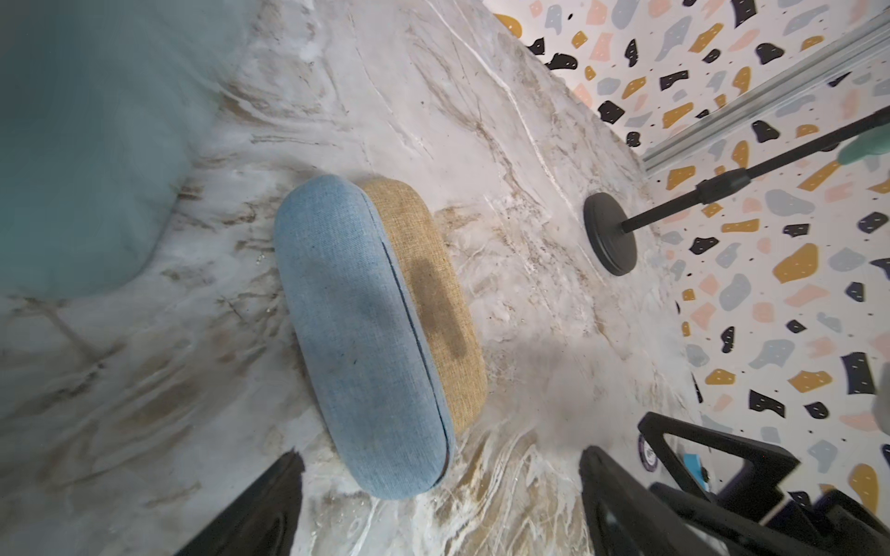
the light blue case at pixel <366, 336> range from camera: 15cm
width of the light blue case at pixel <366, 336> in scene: 10cm
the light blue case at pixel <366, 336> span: 15cm
